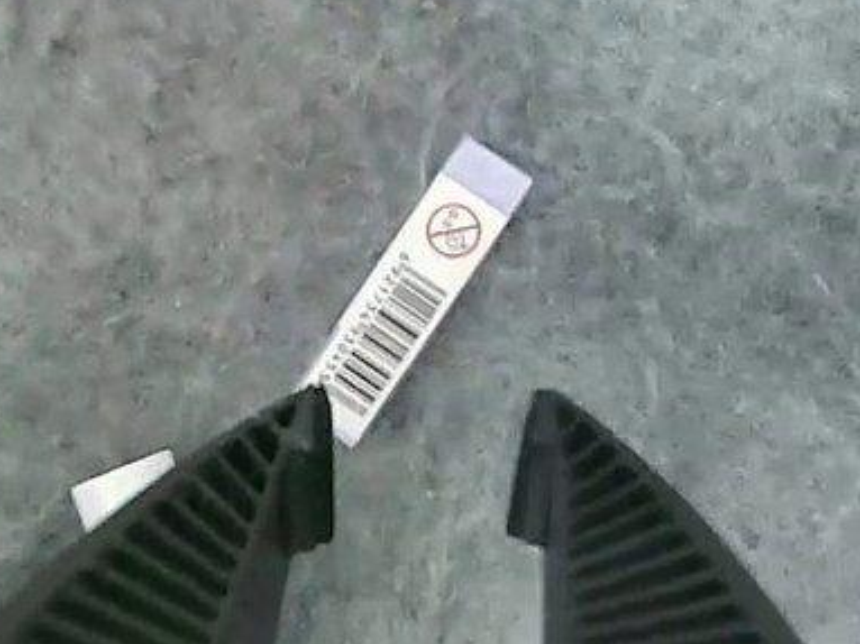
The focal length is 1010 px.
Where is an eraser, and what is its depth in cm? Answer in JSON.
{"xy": [412, 297], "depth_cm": 20.3}
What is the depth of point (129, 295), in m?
0.212
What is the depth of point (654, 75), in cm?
20.1
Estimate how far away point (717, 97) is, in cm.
19.9
